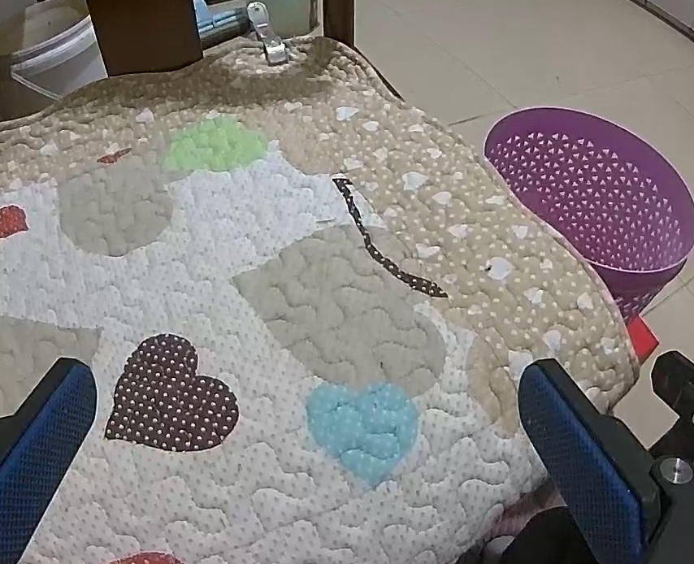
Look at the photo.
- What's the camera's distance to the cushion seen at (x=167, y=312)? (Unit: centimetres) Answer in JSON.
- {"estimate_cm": 28.7}
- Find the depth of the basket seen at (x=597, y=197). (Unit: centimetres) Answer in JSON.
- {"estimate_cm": 48.5}
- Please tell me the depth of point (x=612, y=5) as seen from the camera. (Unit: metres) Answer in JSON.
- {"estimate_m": 1.637}
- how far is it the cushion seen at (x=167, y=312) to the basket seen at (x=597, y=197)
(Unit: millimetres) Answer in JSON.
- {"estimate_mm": 439}
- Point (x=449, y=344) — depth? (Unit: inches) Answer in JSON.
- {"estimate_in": 10.7}
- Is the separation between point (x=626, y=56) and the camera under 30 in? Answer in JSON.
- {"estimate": false}
